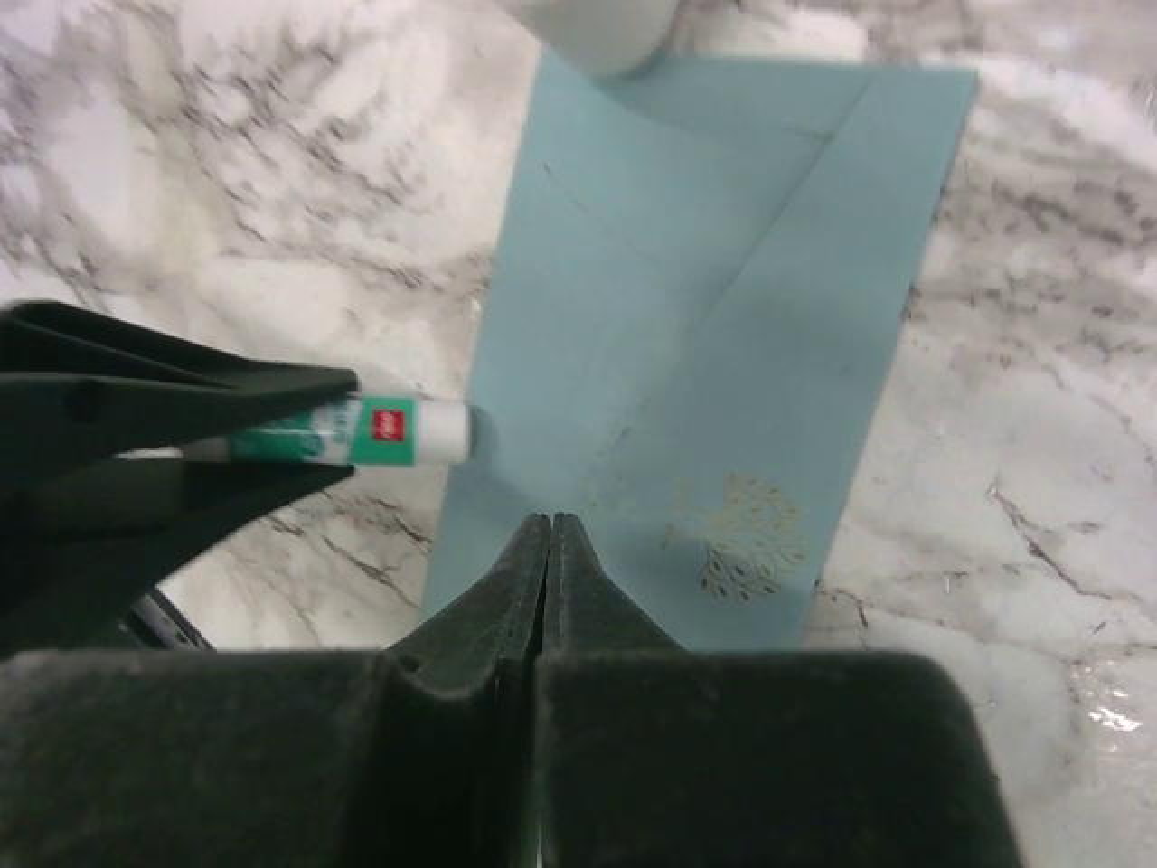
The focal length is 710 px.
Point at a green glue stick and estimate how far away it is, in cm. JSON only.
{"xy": [364, 429], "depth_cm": 18.8}
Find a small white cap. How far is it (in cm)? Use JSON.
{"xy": [443, 425], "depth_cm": 19.4}
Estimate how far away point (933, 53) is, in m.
0.148
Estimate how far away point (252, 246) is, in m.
0.255
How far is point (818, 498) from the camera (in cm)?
16.5
